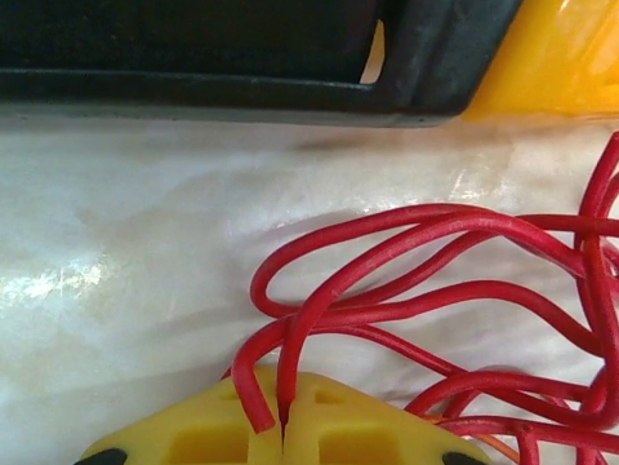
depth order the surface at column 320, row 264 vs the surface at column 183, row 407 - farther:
The surface at column 320, row 264
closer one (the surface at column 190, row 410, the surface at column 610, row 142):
The surface at column 190, row 410
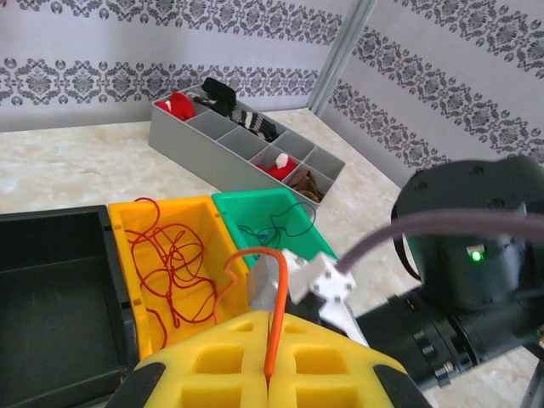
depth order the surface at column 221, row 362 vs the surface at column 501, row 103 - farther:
The surface at column 501, row 103
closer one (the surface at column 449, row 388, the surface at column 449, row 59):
The surface at column 449, row 388
